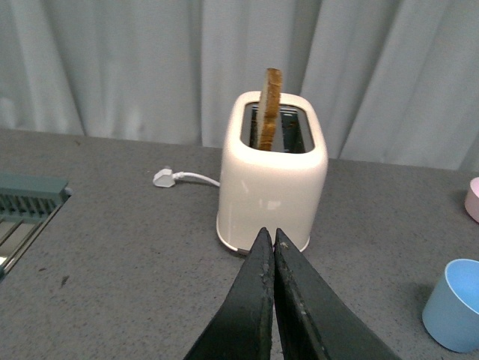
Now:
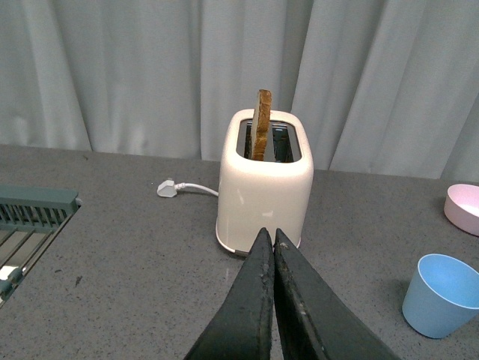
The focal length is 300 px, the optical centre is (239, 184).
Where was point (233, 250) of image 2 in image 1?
[235, 249]
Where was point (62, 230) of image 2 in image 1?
[49, 223]
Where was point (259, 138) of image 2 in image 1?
[267, 124]
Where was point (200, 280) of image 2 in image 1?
[198, 281]
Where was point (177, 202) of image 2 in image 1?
[174, 193]
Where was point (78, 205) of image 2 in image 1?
[68, 195]
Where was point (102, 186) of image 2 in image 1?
[94, 174]
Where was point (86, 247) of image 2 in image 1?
[74, 242]
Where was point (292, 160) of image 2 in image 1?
[303, 149]
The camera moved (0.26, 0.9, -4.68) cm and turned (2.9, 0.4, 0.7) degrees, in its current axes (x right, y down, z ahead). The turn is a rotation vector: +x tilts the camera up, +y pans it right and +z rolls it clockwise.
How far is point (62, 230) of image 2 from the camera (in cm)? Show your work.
Match in image 1: (49, 223)
Lens distortion: small
Without the rotation = (49, 223) rotated by (-2.9, -0.4, -0.7) degrees = (45, 241)
Parallax in x = 45 - 62 = -17 px
Pixels from centre = 45 - 239 = -194 px
Depth = (focal length * move right - pixels from centre * move ahead) / parallax = (300 * 0.26 - (-194) * (-4.68)) / (-17) = (78 - 907.92) / (-17) = -829.92 / (-17) = 48.8 cm
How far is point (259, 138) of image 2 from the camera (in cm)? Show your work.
Match in image 1: (267, 124)
Lens distortion: small
Without the rotation = (267, 124) rotated by (-2.9, -0.4, -0.7) degrees = (264, 139)
Parallax in x = 264 - 259 = 5 px, too small to triangulate
Depth ≈ 37.9 cm
